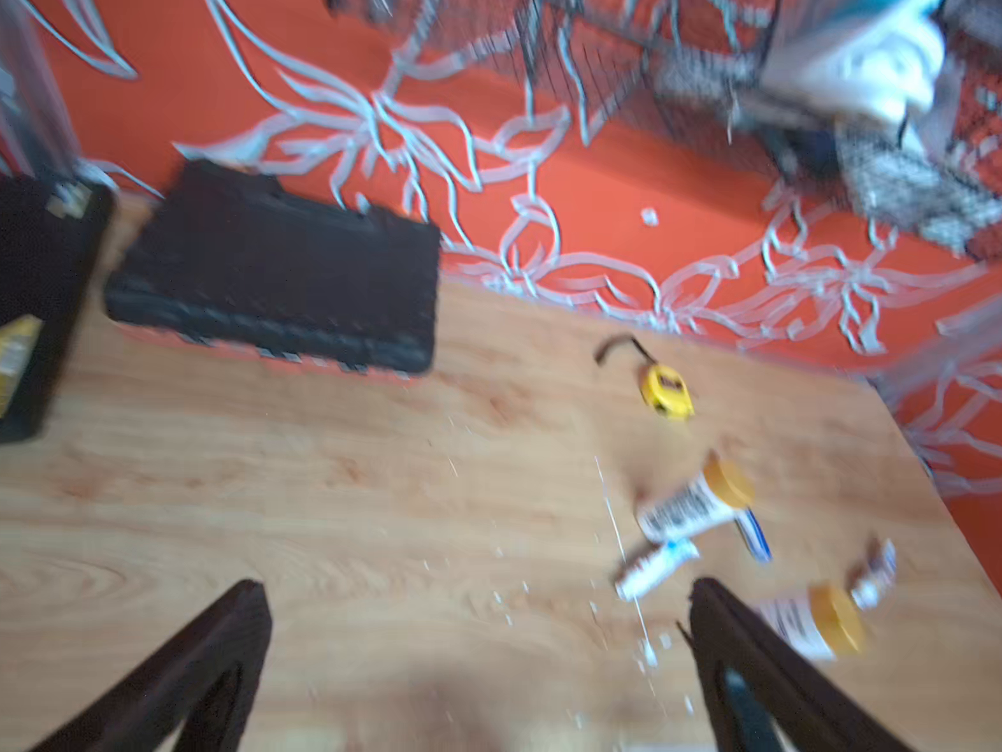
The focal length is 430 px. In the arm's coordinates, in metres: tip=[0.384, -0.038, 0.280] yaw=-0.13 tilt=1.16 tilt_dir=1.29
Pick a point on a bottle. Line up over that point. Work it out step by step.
Bottle: pixel (718, 492)
Spot straight below the gripper: (356, 680)
Error right in the image ≈ 0.259 m
Error up in the image ≈ 0.115 m
Image right, in the arm's axes = (cos(yaw), sin(yaw)) = (cos(-0.13), sin(-0.13)) = (0.992, -0.130)
Image up, in the arm's axes = (-sin(yaw), cos(yaw)) = (0.130, 0.992)
Move = error right · image right + error up · image up = 0.259 · (0.992, -0.130) + 0.115 · (0.130, 0.992) = (0.272, 0.080) m
Goal = tip + move = (0.384, -0.038) + (0.272, 0.080) = (0.656, 0.042) m
Distance to move = √(0.272² + 0.080²) = 0.284 m
Lined up before moving (within 0.02 m)? 0.284 ≥ 0.02, so no
